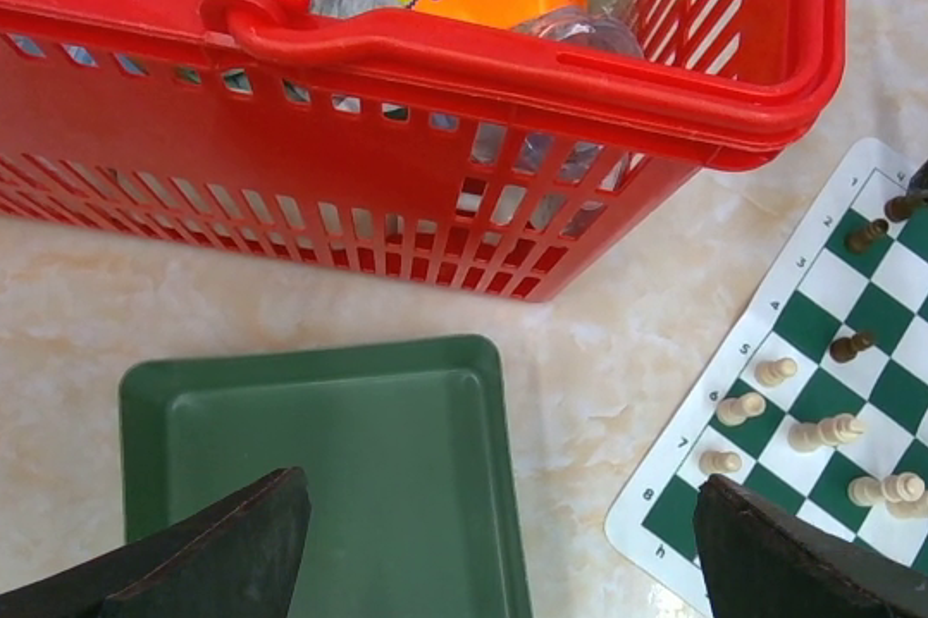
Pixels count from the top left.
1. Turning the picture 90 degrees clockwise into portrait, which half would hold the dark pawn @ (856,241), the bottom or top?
Bottom.
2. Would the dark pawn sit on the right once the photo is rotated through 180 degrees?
No.
